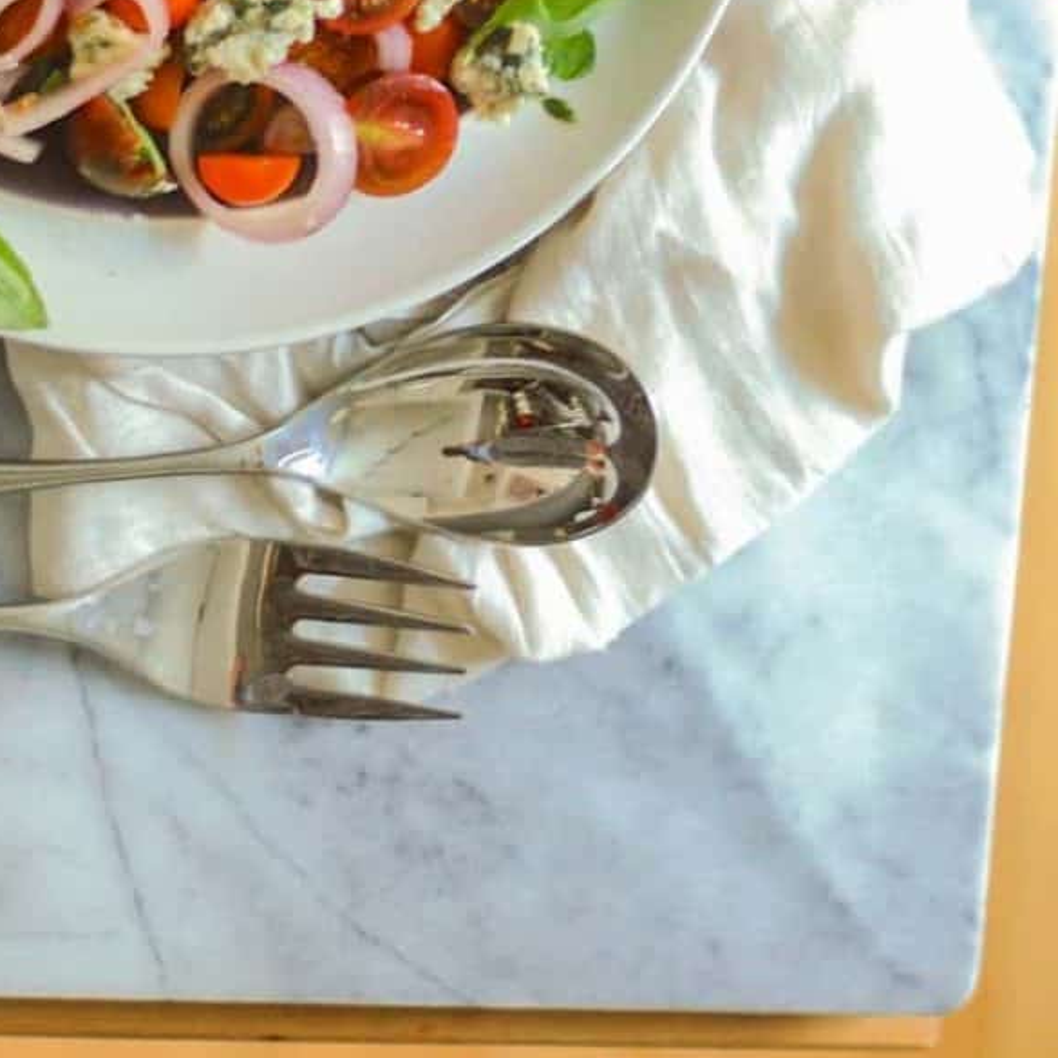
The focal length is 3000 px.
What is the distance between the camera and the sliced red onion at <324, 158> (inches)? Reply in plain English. From the viewpoint of this photo, the sliced red onion at <324, 158> is 26.2 inches away.
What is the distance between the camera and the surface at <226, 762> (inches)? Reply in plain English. From the viewpoint of this photo, the surface at <226, 762> is 28.7 inches away.
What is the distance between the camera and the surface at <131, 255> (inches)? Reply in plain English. From the viewpoint of this photo, the surface at <131, 255> is 26.7 inches away.
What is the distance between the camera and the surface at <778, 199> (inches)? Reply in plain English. From the viewpoint of this photo, the surface at <778, 199> is 28.2 inches away.
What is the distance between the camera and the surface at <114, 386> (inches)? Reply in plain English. From the viewpoint of this photo, the surface at <114, 386> is 27.7 inches away.
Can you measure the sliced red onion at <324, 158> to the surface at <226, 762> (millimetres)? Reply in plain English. Straight-line distance, the sliced red onion at <324, 158> to the surface at <226, 762>: 162 millimetres.
